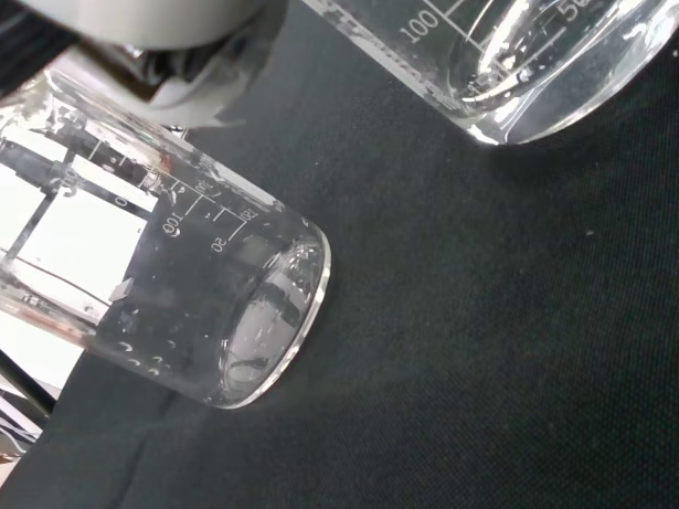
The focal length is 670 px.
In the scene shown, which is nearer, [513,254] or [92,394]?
[513,254]

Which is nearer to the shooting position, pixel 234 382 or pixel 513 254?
pixel 513 254

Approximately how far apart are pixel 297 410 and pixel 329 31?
0.790 ft

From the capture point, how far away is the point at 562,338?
0.358 ft

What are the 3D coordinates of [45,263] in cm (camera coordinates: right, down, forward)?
(-6.9, 0.2, 16.0)

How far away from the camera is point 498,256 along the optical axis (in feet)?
0.440

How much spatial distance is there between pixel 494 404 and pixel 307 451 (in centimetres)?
5.6

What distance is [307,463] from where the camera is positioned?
0.152 m

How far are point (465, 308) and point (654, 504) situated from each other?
0.056 metres

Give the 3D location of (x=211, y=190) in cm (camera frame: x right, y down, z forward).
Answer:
(-3.5, -1.7, 18.2)

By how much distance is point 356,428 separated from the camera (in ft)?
0.469

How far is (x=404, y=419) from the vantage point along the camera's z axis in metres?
0.131

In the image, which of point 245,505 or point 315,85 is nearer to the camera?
point 245,505

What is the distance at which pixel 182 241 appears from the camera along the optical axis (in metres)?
0.174

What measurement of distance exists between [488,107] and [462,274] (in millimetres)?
34

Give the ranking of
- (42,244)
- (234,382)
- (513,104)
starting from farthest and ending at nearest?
(234,382)
(42,244)
(513,104)

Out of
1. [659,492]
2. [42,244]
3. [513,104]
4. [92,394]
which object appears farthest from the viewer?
[92,394]

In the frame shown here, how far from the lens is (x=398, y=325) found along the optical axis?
15.1 centimetres

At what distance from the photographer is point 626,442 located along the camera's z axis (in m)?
0.090

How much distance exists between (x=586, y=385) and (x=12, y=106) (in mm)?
129

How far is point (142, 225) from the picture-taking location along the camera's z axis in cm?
16.9

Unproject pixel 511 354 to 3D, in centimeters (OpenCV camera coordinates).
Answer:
(3.0, 1.7, 11.6)

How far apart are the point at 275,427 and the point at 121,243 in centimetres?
6.0
